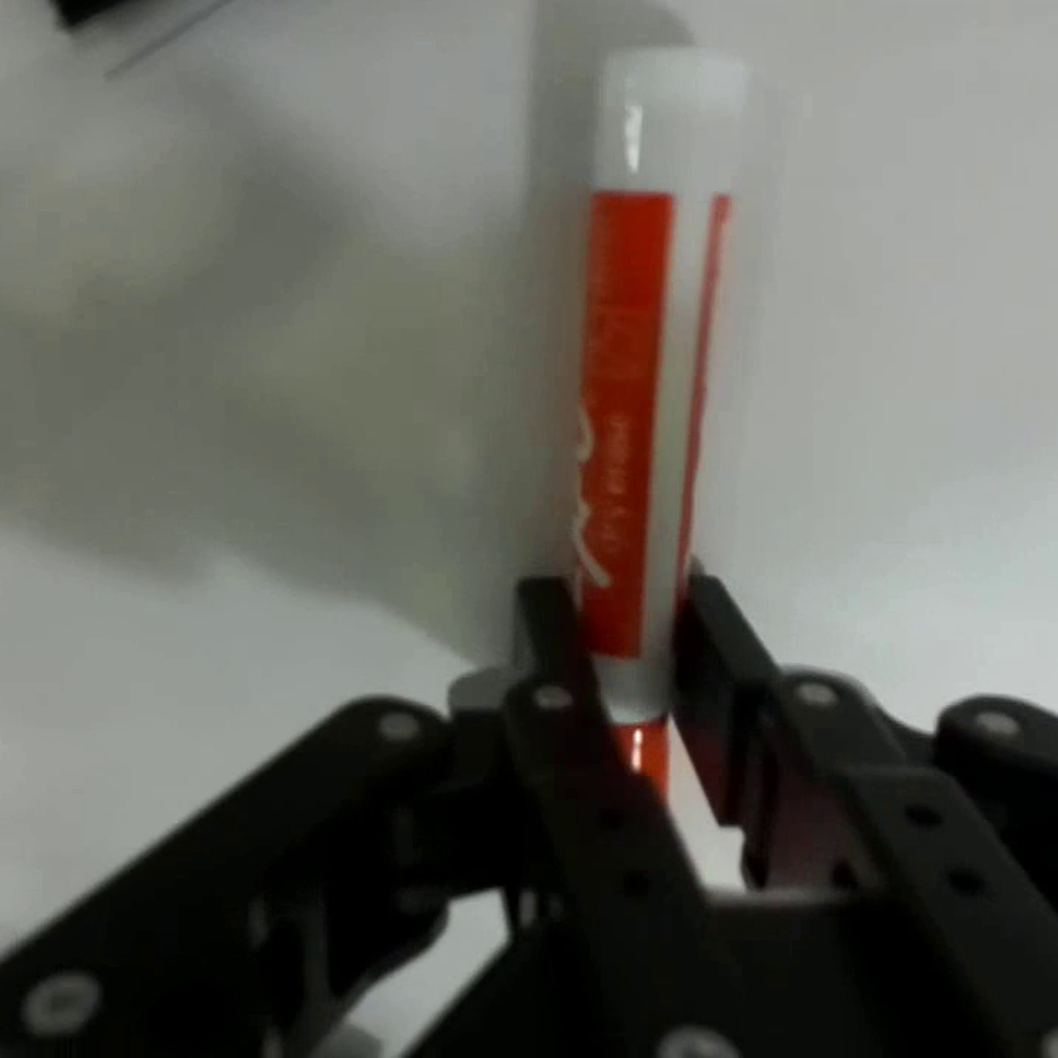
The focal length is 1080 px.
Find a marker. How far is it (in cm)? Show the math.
Location: (670, 108)
Endpoints: (581, 408), (700, 422)
Apparent span = √((700 - 581)² + (422 - 408)²) = 120 px
Actual span ≈ 1.6 cm
Distance from the camera = focal length · actual span / apparent span = 1080 · 1.6 / 120 = 14.4 cm
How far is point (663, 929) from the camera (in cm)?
8.3
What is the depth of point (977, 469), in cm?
16.4
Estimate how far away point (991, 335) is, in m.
0.157
